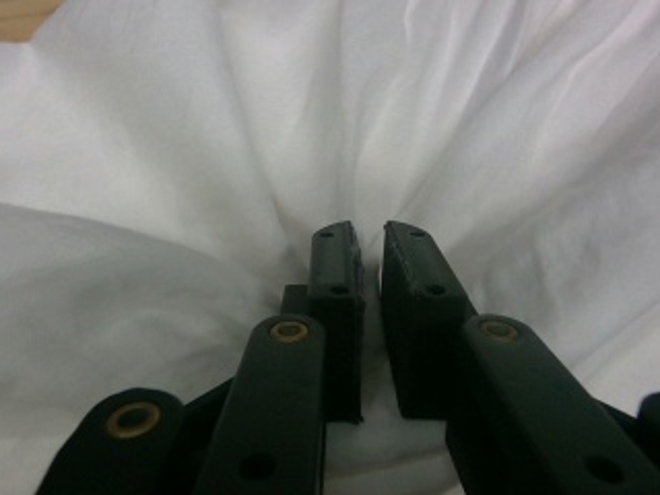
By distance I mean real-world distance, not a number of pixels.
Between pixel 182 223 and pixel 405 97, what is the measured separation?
0.074 metres

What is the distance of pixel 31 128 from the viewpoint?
12.6 cm

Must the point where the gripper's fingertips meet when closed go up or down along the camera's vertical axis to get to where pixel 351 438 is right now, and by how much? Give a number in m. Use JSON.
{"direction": "down", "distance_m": 0.030}

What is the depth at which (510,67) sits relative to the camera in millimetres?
139

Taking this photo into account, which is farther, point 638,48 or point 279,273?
point 638,48

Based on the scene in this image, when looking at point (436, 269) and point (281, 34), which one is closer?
point (436, 269)

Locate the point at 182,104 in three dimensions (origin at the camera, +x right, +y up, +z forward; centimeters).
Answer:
(-4.2, 4.1, 12.8)

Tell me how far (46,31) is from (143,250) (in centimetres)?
7.5

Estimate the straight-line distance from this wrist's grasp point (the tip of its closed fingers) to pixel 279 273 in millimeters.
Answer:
24

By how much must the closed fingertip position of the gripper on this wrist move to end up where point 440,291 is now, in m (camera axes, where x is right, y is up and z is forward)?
(0.011, 0.000, -0.033)

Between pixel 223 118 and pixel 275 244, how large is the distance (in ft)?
0.129

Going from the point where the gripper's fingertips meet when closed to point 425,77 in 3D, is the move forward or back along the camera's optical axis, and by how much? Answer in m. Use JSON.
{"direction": "forward", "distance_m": 0.021}

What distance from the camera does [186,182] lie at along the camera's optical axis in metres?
0.125

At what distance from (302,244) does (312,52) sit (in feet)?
0.197

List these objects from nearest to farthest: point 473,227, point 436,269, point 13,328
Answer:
point 436,269 → point 13,328 → point 473,227

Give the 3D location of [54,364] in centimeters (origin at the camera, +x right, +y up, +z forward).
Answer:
(-6.6, -2.8, 10.6)

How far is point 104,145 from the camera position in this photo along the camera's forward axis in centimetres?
12.7

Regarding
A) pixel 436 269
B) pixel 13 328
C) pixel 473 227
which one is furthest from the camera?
pixel 473 227

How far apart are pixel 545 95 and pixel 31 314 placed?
0.155 m

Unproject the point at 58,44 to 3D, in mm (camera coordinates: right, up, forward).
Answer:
(-81, 61, 132)

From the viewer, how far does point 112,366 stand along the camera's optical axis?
10.8cm

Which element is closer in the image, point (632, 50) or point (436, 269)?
point (436, 269)

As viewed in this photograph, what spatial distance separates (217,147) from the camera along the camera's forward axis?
126 millimetres

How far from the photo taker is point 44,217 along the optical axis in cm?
12.0

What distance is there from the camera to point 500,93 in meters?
0.134

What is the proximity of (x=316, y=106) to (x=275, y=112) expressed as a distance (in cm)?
1.2

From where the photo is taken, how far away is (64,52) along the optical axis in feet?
0.432
